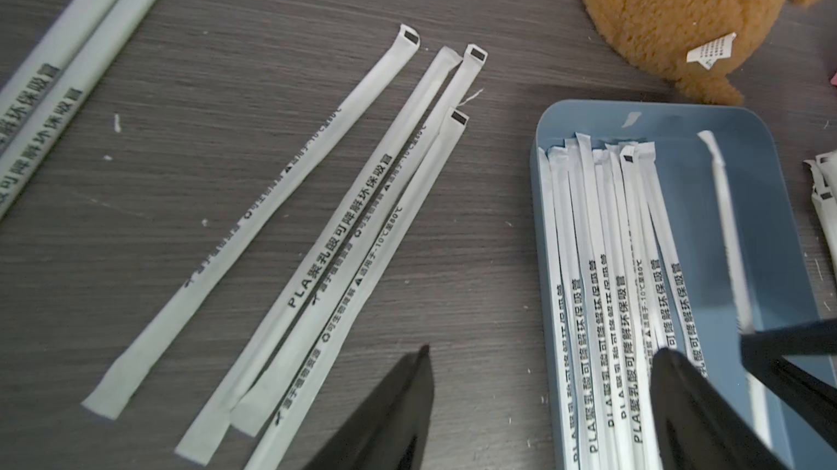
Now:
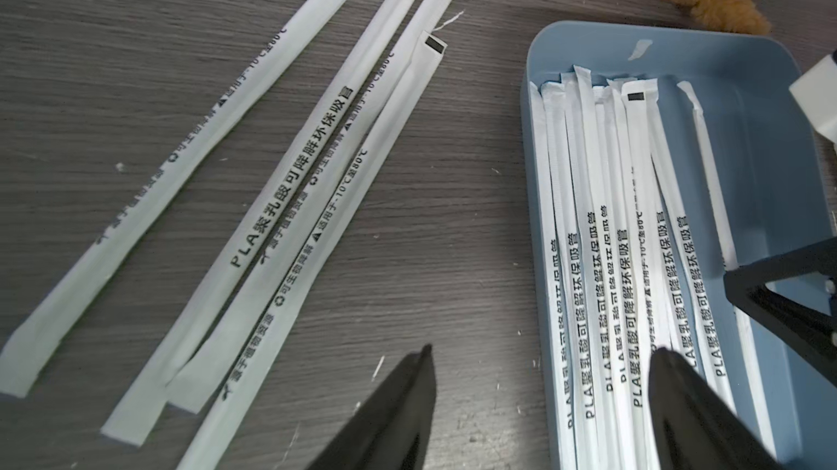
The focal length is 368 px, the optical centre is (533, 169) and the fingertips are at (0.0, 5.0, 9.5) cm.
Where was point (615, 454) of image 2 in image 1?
out of view
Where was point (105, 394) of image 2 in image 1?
[179, 418]
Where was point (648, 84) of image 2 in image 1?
[643, 147]
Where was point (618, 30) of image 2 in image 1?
[612, 104]
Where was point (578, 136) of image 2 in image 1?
[580, 193]
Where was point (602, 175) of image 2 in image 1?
[602, 227]
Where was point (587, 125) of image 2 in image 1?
[588, 183]
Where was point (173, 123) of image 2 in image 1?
[248, 186]
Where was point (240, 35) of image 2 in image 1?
[303, 113]
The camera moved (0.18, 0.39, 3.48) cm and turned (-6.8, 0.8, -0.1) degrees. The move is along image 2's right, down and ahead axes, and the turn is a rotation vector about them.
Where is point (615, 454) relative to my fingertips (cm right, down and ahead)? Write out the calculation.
Match in image 1: out of view, so can't triangulate
Depth ≈ 18.5 cm
Right of the camera ≈ 4.1 cm
Down from the camera ≈ 13.5 cm
From the fingertips = (right, down, depth) - fingertips = (4.1, 13.5, 18.5) - (0.0, 5.0, 9.5) = (4.1, 8.5, 9.0) cm
Would closing now pinch that exact spot? no
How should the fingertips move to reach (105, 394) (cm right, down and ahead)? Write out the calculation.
Match in image 1: (179, 418)
Lens distortion: small
With the camera's turn undone = (179, 418) rotated by (6.8, -0.8, 0.1) degrees = (193, 361)
Shift in x = 193 - 105 = 88 px
Pixels from centre = 193 - 533 = -340 px
Depth = (focal length · move right - pixels from centre · move ahead) / shift = (368 · 0.18 - (-340) · 3.48) / 88 = (66.24 - (-1183.2)) / 88 = 1249.44 / 88 = 14.2 cm
Right of the camera ≈ -16.6 cm
Down from the camera ≈ 8.2 cm
From the fingertips = (right, down, depth) - fingertips = (-16.6, 8.2, 14.2) - (0.0, 5.0, 9.5) = (-16.6, 3.2, 4.7) cm
Would closing now pinch that exact spot? no
